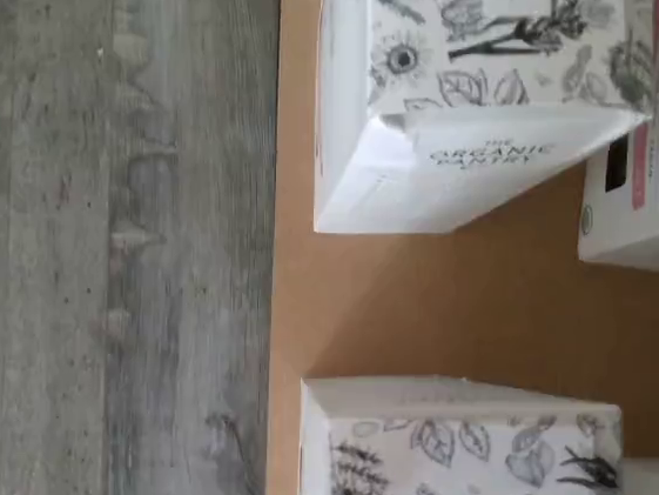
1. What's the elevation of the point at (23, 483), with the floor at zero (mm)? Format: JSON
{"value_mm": 0}
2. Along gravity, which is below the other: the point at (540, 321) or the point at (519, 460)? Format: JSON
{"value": "point at (540, 321)"}
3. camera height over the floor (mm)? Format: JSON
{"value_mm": 406}
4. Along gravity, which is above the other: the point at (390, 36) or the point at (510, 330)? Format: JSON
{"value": "point at (390, 36)"}
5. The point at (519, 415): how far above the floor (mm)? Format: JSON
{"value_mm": 260}
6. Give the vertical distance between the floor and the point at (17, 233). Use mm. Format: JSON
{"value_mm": 0}
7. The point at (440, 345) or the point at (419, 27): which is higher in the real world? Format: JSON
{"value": "point at (419, 27)"}
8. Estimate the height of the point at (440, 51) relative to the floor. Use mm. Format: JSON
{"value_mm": 257}
